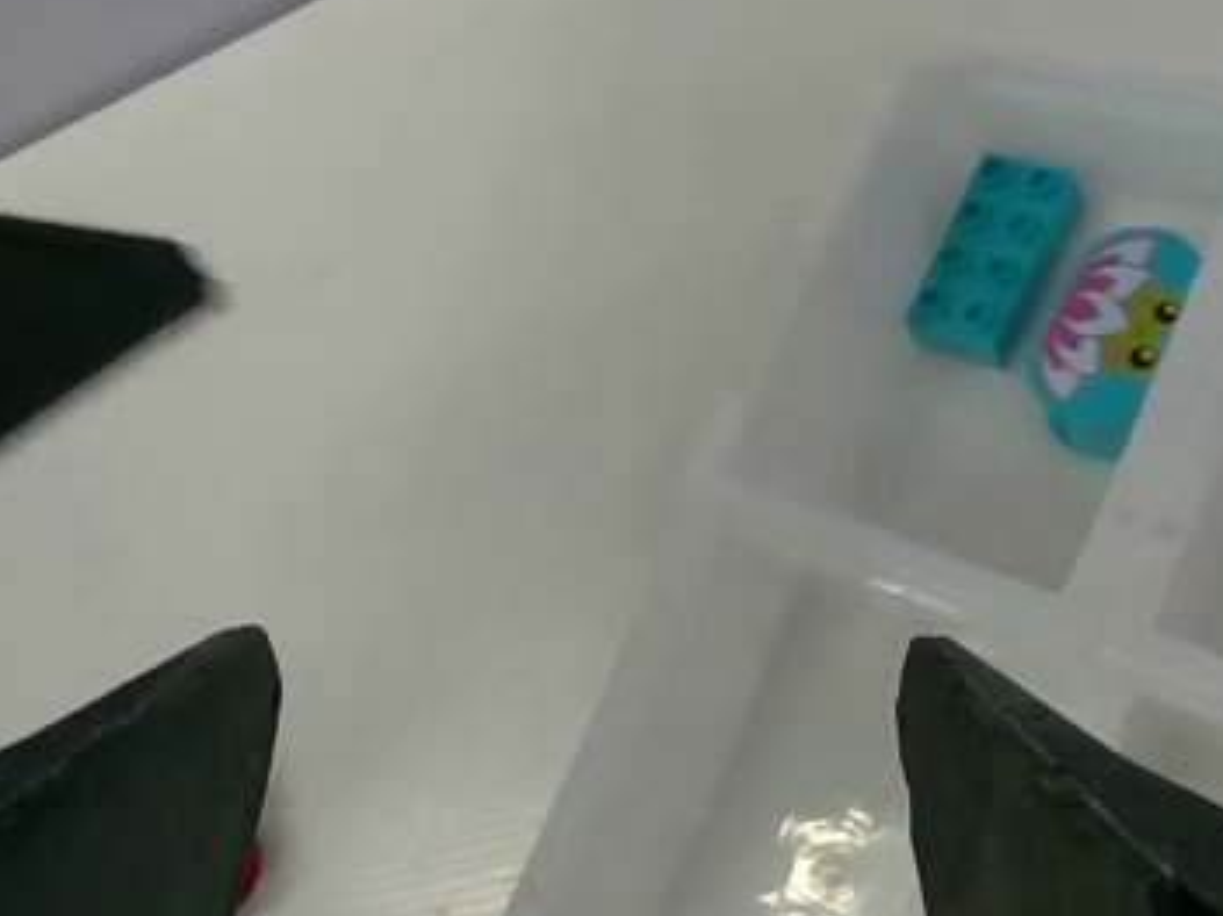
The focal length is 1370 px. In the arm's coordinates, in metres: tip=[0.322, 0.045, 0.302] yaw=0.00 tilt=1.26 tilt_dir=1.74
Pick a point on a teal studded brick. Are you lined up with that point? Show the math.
Teal studded brick: at (1008, 231)
Going straight down, the gripper lands at: (1076, 859)
Error right in the picture ≈ 0.003 m
Error up in the picture ≈ 0.185 m
Picture right, in the arm's axes = (cos(yaw), sin(yaw)) = (cos(0.00), sin(0.00)) = (1.000, 0.000)
Picture up, in the arm's axes = (-sin(yaw), cos(yaw)) = (0.000, 1.000)
Move = error right * picture right + error up * picture up = 0.003 * (1.000, 0.000) + 0.185 * (0.000, 1.000) = (0.003, 0.185) m
New position = tip + move = (0.322, 0.045) + (0.003, 0.185) = (0.325, 0.230) m
Distance to move = sqrt(0.003^2 + 0.185^2) = 0.185 m
Lined up (within 0.02 m)? 0.185 >= 0.02, so no
